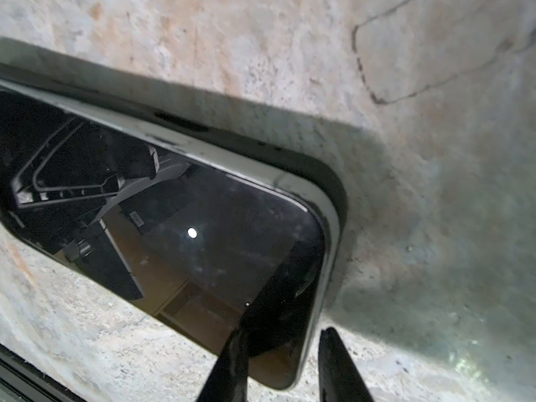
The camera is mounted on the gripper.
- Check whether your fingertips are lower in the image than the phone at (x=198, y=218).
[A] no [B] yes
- B
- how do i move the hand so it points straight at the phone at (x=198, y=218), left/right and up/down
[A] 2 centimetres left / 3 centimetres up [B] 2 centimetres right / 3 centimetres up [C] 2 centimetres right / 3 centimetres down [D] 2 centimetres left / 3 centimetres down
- A
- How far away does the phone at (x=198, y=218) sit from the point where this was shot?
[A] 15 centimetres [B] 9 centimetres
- B
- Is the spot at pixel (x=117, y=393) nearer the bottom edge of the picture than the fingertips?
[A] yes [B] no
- A
